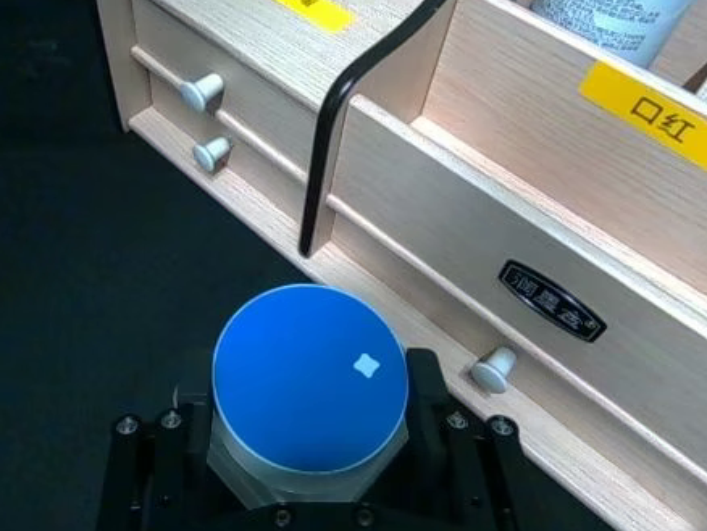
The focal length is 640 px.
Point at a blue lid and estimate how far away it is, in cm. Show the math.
Pixel: (313, 413)
Opposite edges: (213, 378), (405, 378)
Apparent size = 405 − 213 = 192 px
Real size ≈ 4.6 cm
Distance = focal length × real size / apparent size = 640 × 4.6 / 192 = 15.3 cm
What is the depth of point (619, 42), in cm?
19.4
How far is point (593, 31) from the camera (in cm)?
19.5
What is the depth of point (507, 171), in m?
0.236
